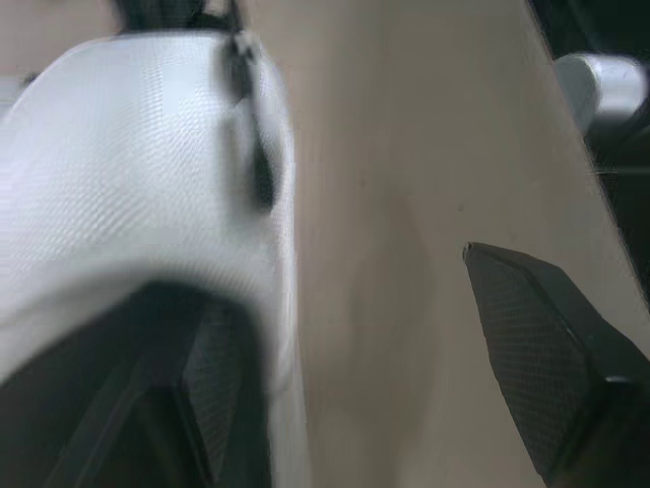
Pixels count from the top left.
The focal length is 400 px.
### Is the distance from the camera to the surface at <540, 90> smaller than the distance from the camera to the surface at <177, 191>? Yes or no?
no

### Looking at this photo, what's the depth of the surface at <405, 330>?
4.8 inches

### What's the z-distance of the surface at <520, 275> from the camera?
2.9 inches

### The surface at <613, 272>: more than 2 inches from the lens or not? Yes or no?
yes

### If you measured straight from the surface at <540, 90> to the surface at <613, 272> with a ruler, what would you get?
3.1 inches

